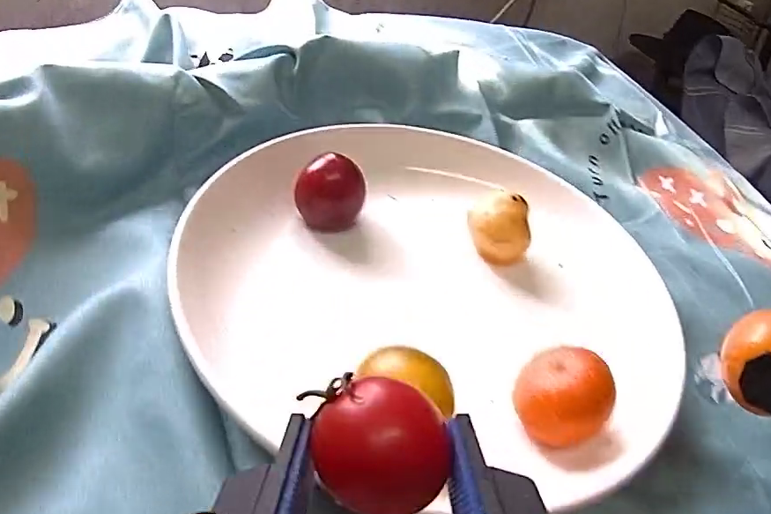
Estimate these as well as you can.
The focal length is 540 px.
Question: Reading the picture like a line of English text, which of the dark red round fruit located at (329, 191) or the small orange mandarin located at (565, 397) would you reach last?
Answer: the small orange mandarin

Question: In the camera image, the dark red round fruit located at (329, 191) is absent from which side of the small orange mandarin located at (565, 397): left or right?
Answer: right

